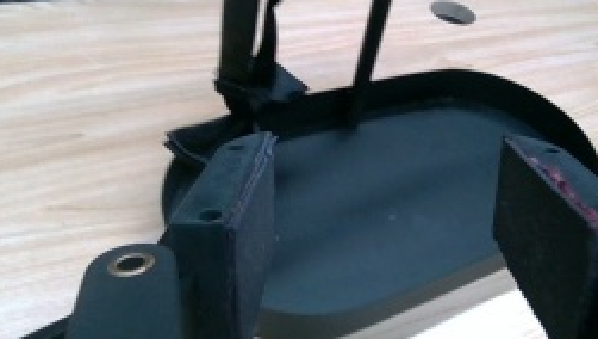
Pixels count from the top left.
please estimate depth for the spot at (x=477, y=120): About 40.4 centimeters
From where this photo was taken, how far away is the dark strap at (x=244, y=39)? About 24.0 centimeters
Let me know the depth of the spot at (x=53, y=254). About 28.5 centimeters
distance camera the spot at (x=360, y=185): About 34.1 centimeters
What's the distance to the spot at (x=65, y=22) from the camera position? About 43.2 centimeters
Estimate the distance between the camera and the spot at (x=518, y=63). About 47.5 centimeters
